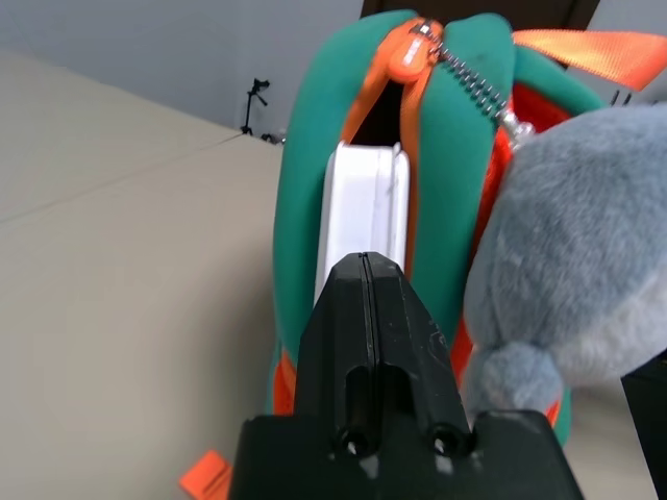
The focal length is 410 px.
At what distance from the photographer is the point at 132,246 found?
398mm

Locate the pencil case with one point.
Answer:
(443, 167)

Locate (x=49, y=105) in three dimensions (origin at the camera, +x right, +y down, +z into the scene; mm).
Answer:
(-460, -237, 657)

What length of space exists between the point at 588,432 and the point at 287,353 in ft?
0.97

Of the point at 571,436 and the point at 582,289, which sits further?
the point at 571,436

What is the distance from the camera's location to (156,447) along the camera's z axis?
0.795ft

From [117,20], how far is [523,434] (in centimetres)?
197.5

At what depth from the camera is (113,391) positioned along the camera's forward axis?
0.872 feet

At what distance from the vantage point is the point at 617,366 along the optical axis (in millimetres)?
100

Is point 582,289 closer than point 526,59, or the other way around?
point 582,289

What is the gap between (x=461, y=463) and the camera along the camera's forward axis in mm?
60

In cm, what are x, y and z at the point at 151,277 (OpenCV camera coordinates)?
(-16.4, 2.2, 36.6)

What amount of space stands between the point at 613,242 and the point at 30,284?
384 millimetres

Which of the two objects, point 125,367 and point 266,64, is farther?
point 266,64

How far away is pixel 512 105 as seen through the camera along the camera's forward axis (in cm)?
15.4

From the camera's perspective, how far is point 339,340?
0.265ft

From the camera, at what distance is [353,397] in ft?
0.23

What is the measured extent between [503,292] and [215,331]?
0.867ft
